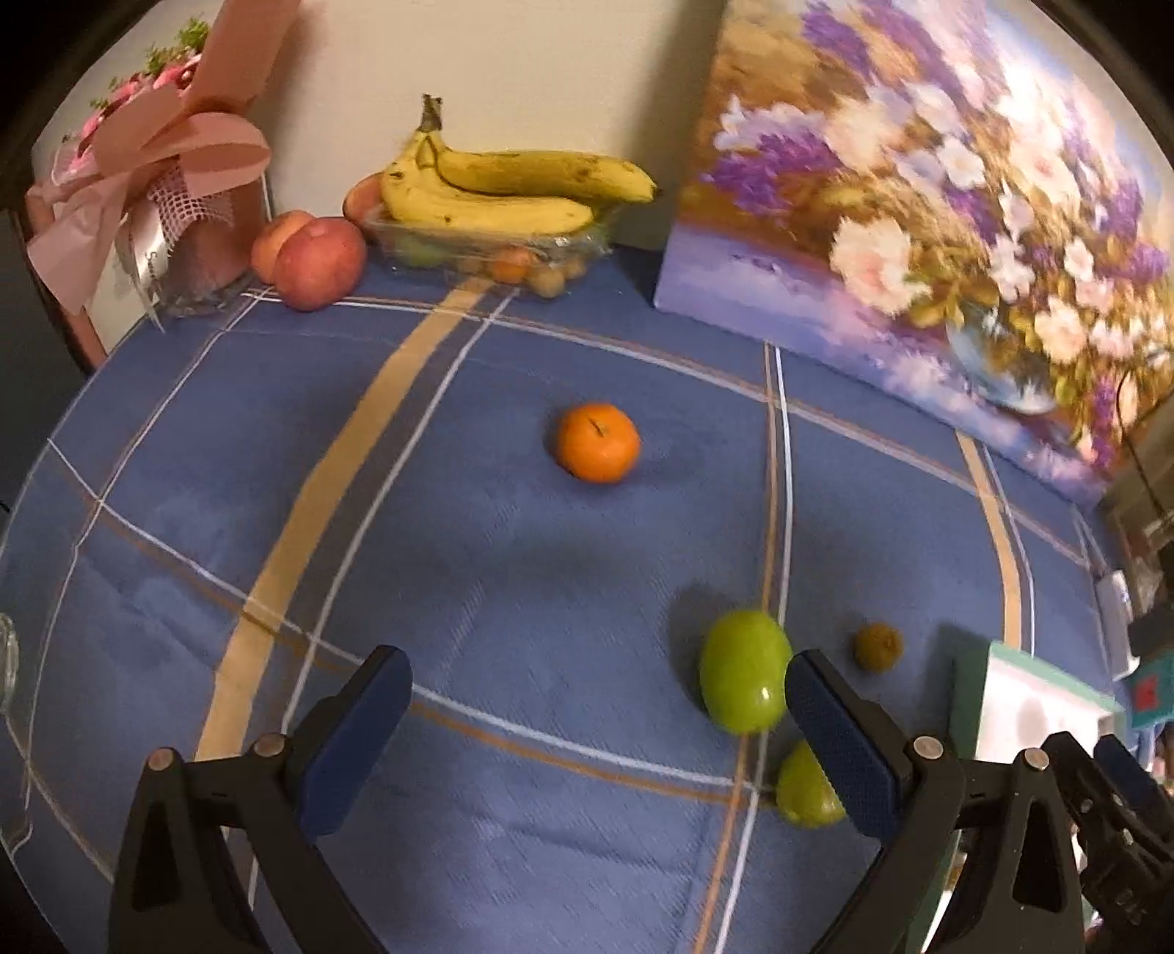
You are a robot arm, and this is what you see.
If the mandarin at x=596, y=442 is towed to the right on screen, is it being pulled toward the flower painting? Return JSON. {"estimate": "yes"}
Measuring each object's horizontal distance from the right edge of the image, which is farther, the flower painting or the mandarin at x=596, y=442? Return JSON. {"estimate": "the mandarin"}
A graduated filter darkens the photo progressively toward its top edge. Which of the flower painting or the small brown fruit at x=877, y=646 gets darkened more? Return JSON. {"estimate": "the flower painting"}
